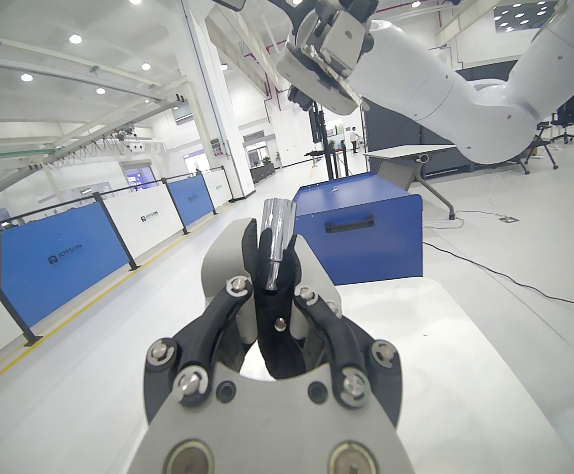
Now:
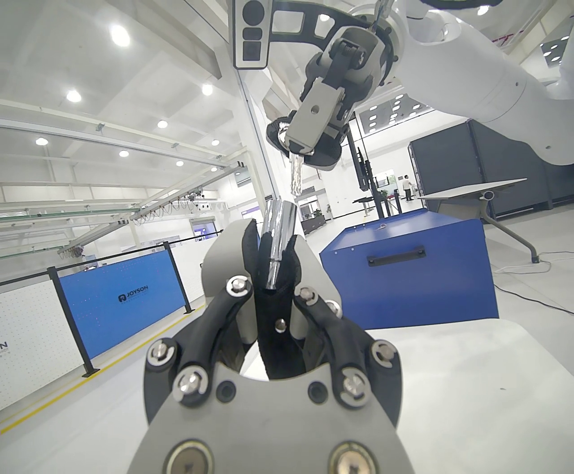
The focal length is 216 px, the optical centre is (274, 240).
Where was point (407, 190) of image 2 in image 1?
[353, 142]
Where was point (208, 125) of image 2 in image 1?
[136, 44]
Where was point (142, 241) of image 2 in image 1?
[62, 189]
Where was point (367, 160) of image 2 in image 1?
[321, 111]
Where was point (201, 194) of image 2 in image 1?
[132, 132]
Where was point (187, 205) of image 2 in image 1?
[116, 146]
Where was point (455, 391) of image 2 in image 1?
[390, 337]
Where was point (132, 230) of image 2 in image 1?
[47, 176]
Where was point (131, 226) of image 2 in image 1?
[46, 171]
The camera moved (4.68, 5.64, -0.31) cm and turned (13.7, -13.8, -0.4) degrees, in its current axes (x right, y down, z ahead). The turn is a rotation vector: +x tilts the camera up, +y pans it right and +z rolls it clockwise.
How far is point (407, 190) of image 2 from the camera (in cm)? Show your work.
Same point in image 1: (353, 142)
Lens distortion: small
Without the rotation = (353, 142) rotated by (-13.7, 13.8, 0.4) degrees = (410, 192)
Shift in x = 410 - 407 = 3 px, too small to triangulate
Depth by eye ≈ 548.1 cm
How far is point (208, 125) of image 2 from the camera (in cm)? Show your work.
Same point in image 1: (136, 44)
Lens distortion: too large to triangulate
Depth by eye ≈ 561.2 cm
